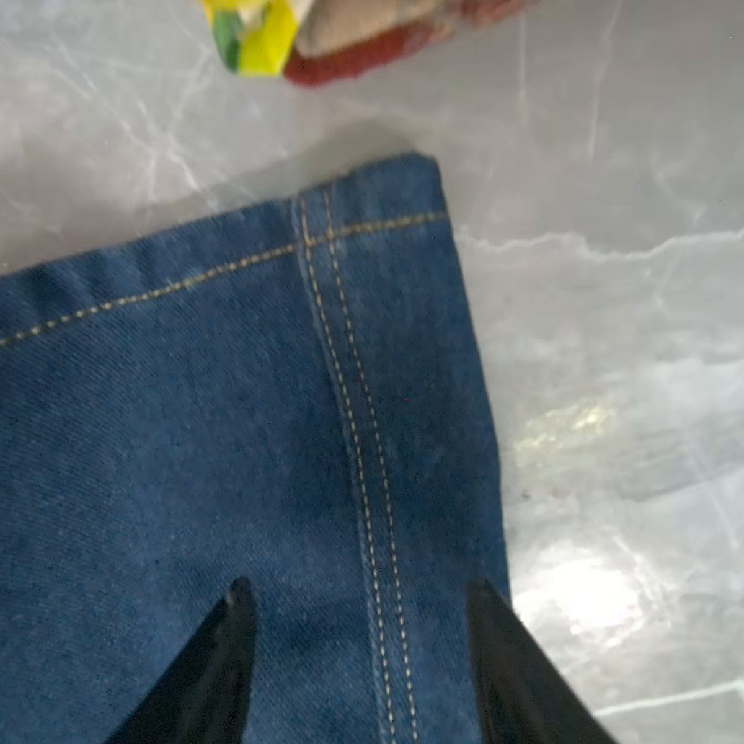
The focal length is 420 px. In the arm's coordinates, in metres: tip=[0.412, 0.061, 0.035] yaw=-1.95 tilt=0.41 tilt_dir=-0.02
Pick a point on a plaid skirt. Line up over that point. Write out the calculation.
Plaid skirt: pixel (360, 51)
Spot straight below the gripper: (366, 554)
Gap right in the picture ≈ -0.001 m
Gap up in the picture ≈ 0.120 m
Picture right, in the arm's axes = (cos(yaw), sin(yaw)) = (cos(-1.95), sin(-1.95)) = (-0.370, -0.929)
Picture up, in the arm's axes = (-sin(yaw), cos(yaw)) = (0.929, -0.370)
Move = gap right * picture right + gap up * picture up = -0.001 * (-0.370, -0.929) + 0.120 * (0.929, -0.370) = (0.112, -0.043) m
New position = tip + move = (0.412, 0.061) + (0.112, -0.043) = (0.524, 0.018) m
Distance to move = sqrt(0.112^2 + (-0.043)^2) = 0.120 m
Lined up to begin with (within 0.02 m)? 0.120 >= 0.02, so no
